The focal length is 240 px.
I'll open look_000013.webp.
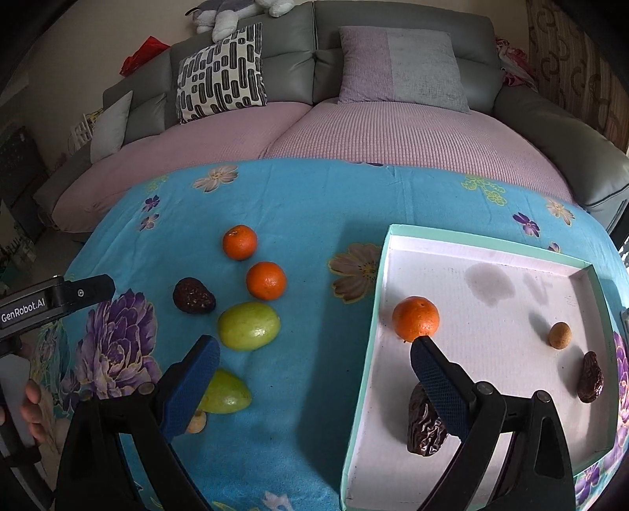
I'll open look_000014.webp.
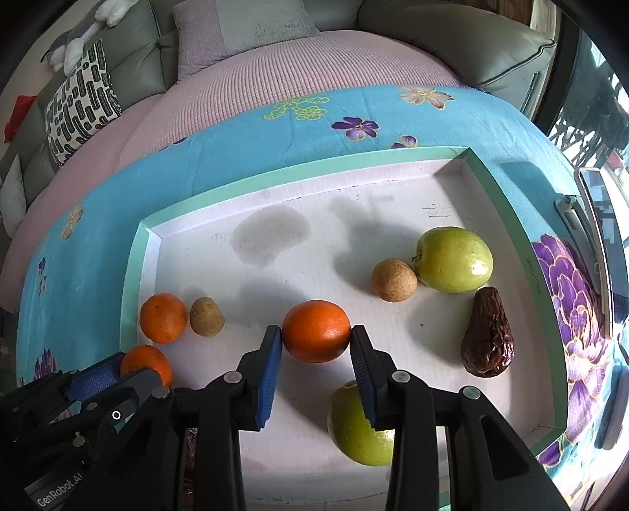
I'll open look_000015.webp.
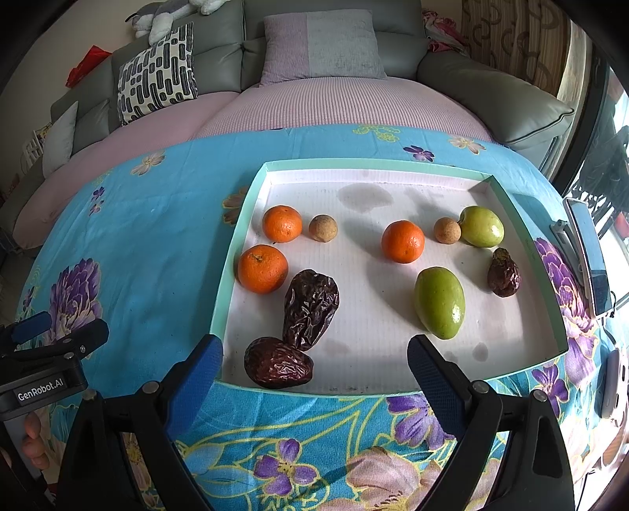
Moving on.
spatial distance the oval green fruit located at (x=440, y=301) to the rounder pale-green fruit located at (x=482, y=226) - 98 mm
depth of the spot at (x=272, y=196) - 259 mm
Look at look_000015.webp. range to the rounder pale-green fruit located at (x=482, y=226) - 179 mm
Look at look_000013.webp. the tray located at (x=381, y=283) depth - 177 mm
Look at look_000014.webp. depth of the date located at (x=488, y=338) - 98 mm
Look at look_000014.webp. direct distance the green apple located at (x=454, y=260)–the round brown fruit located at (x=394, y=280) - 35 mm
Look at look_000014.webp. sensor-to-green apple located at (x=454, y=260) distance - 111 mm
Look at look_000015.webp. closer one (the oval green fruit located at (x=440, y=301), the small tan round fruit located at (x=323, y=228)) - the oval green fruit
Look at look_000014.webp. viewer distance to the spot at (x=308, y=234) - 169 mm
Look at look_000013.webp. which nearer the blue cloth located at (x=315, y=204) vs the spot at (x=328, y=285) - the spot at (x=328, y=285)
